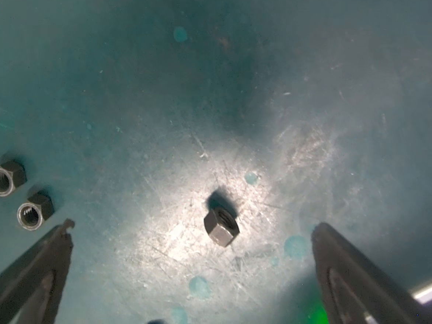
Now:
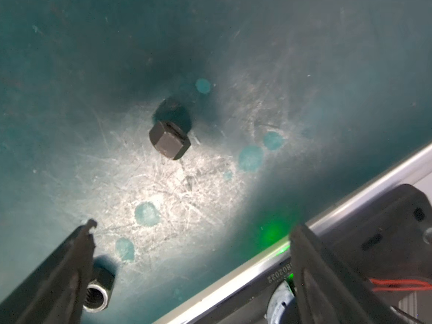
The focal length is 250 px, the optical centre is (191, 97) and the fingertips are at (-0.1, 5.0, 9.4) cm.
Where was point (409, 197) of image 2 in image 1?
out of view
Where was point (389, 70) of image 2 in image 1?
out of view
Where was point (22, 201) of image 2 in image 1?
[99, 263]
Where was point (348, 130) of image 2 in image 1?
[398, 229]
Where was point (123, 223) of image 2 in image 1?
[179, 293]
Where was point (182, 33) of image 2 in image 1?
[232, 134]
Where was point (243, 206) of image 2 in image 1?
[290, 292]
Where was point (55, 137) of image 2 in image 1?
[127, 213]
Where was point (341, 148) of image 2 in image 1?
[391, 246]
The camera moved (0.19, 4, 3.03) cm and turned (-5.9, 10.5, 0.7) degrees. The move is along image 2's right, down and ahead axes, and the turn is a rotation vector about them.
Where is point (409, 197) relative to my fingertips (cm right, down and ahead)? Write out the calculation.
Same point in image 1: out of view, so can't triangulate
Estimated depth: about 16.1 cm
Right of the camera: about 14.1 cm
Down from the camera: about 6.1 cm
Offset = (right, down, depth) - fingertips = (14.1, 6.1, 16.1) - (-0.1, 5.0, 9.4) = (14.2, 1.1, 6.7) cm
Between the fingers? no
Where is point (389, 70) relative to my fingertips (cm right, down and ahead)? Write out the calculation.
Same point in image 1: out of view, so can't triangulate
Estimated depth: about 15.2 cm
Right of the camera: about 12.1 cm
Down from the camera: about -1.5 cm
Offset = (right, down, depth) - fingertips = (12.1, -1.5, 15.2) - (-0.1, 5.0, 9.4) = (12.2, -6.5, 5.8) cm
Between the fingers? no
